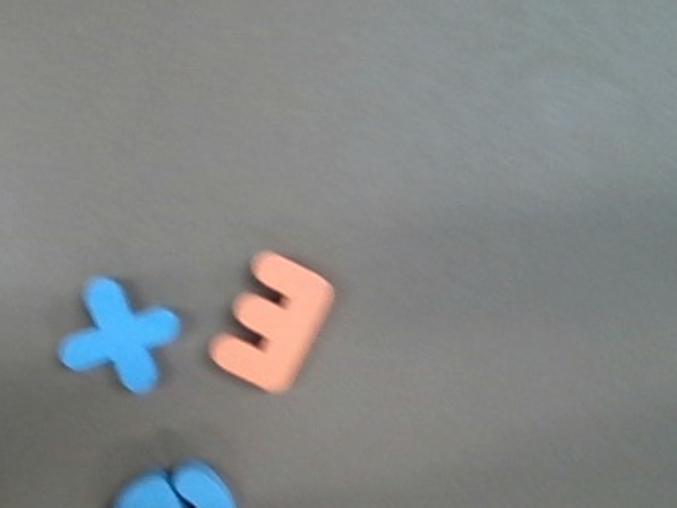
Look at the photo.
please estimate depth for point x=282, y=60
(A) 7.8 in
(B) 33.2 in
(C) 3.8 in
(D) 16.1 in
A
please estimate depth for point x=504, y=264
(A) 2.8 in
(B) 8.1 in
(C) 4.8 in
B
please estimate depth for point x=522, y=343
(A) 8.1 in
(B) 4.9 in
A
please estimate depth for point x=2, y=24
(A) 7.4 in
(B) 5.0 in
A
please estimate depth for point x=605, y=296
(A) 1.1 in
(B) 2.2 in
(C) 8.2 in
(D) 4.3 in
C
